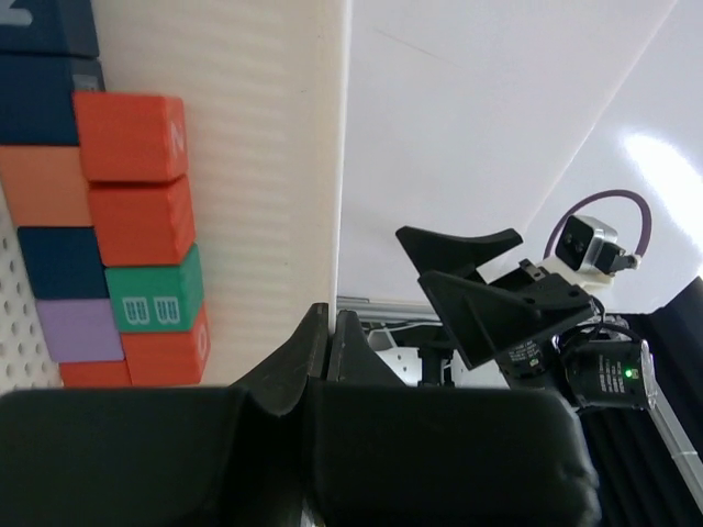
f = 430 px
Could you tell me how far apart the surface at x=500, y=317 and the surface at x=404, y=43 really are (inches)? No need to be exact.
15 inches

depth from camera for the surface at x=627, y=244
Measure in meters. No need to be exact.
0.85 meters

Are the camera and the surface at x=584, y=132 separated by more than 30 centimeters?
Yes

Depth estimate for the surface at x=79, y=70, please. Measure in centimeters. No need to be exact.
17 centimeters

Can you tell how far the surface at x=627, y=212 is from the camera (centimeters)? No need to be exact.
79 centimeters

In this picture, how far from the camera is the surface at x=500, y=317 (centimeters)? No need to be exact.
31 centimeters

